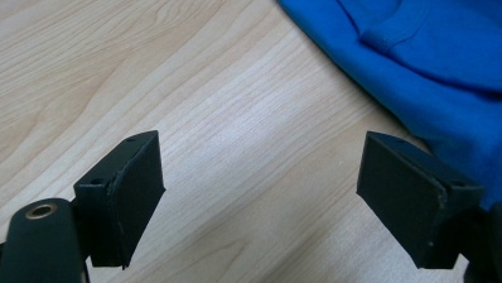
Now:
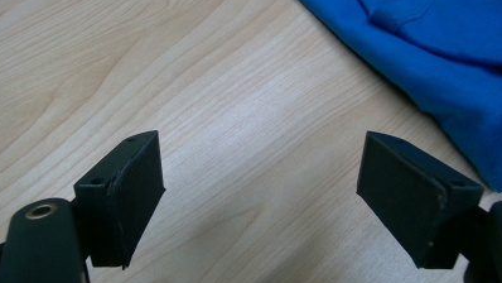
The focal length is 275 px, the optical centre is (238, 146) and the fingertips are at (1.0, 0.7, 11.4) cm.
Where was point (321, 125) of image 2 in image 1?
[310, 150]
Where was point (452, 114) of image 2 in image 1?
[443, 141]
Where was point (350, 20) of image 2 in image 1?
[340, 40]
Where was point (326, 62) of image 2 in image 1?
[316, 82]
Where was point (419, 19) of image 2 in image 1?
[409, 40]
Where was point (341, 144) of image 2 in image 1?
[330, 171]
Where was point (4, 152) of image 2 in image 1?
out of view
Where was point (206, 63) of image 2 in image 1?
[193, 84]
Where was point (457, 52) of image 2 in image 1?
[448, 76]
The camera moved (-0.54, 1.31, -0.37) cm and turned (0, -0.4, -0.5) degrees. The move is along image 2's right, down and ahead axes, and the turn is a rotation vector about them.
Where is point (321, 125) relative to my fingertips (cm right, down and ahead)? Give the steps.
Match in image 1: (310, 150)
Lens distortion: small
Without the rotation = (310, 150) rotated by (0, 0.4, 0.5) degrees = (312, 151)
Disparity in y = 151 − 125 = 26 px
Pixels from centre = 151 − 146 = 5 px
Depth = (focal length × move down − pixels from centre × move ahead) / disparity = (275 × 1.31 − 5 × (-0.37)) / 26 = (360.25 − (-1.85)) / 26 = 362.1 / 26 = 13.9 cm
Right of the camera = (x − centre x) × depth / focal length = (321 − 238) × 13.9 / 275 = 4.2 cm
Down from the camera = (y − centre y) × depth / focal length = (125 − 146) × 13.9 / 275 = -1.1 cm
Offset = (right, down, depth) − fingertips = (4.2, -1.1, 13.9) − (1.0, 0.7, 11.4) = (3.2, -1.8, 2.5) cm
Is that point where the fingertips would close? no
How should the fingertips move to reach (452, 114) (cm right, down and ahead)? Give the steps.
Match in image 1: (443, 141)
Lens distortion: small
Without the rotation = (443, 141) rotated by (0, 0.4, 0.5) degrees = (446, 143)
Disparity in y = 143 − 114 = 29 px
Pixels from centre = 143 − 146 = -3 px
Depth = (focal length × move down − pixels from centre × move ahead) / disparity = (275 × 1.31 − (-3) × (-0.37)) / 29 = (360.25 − 1.11) / 29 = 359.14 / 29 = 12.4 cm
Right of the camera ≈ 9.8 cm
Down from the camera ≈ -1.5 cm
Offset = (right, down, depth) − fingertips = (9.8, -1.5, 12.4) − (1.0, 0.7, 11.4) = (8.8, -2.2, 1.0) cm
Is that point where the fingertips would close? no
